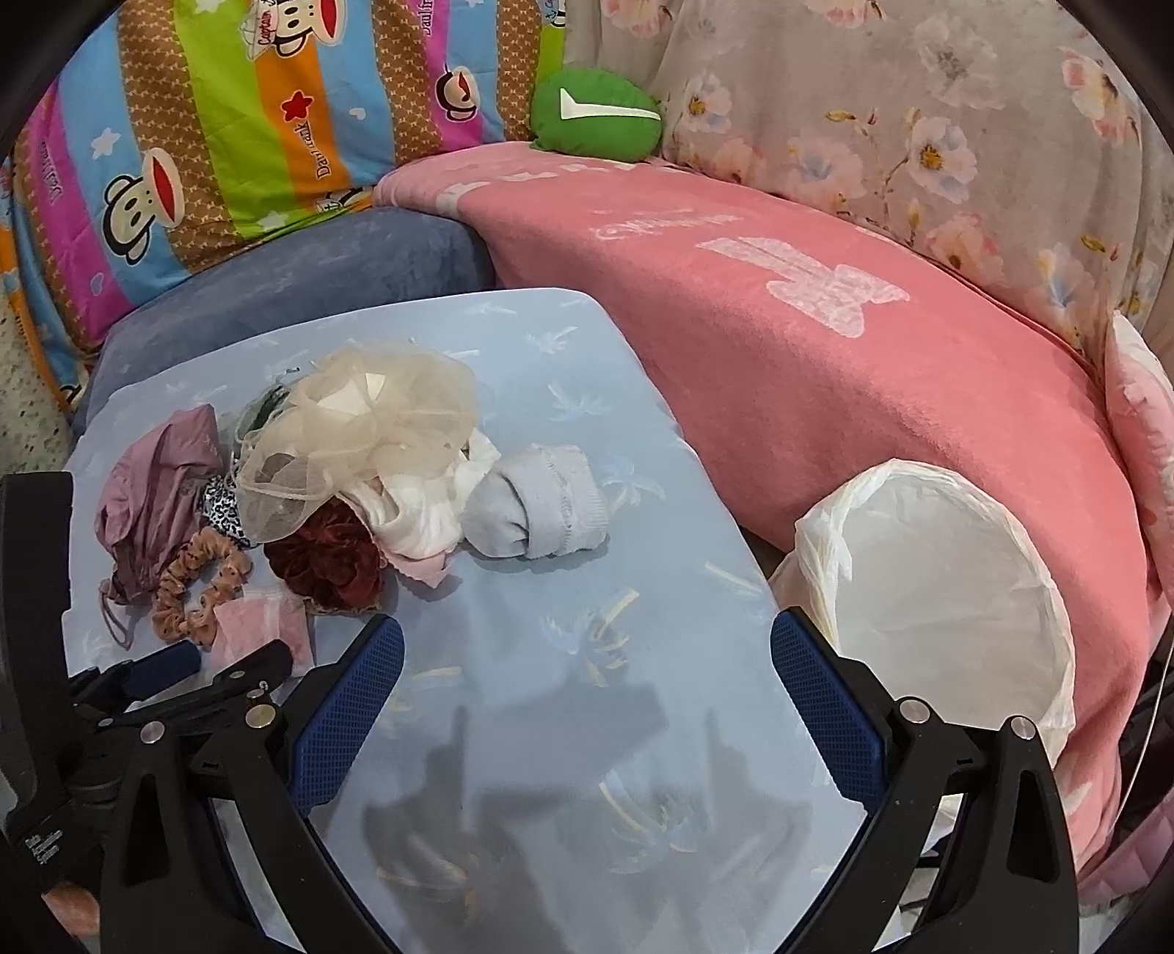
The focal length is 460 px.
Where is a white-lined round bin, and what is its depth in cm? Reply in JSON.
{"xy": [947, 588], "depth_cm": 29.8}
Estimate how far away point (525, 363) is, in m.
0.343
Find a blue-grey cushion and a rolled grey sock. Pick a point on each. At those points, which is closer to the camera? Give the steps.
Blue-grey cushion: at (316, 272), depth ~ 53.3 cm
Rolled grey sock: at (536, 514), depth ~ 19.9 cm
Depths: 19.9 < 53.3
Closer: rolled grey sock
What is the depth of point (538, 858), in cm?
13.2
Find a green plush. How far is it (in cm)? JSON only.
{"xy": [595, 111], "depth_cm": 84.5}
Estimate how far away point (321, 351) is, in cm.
34.9
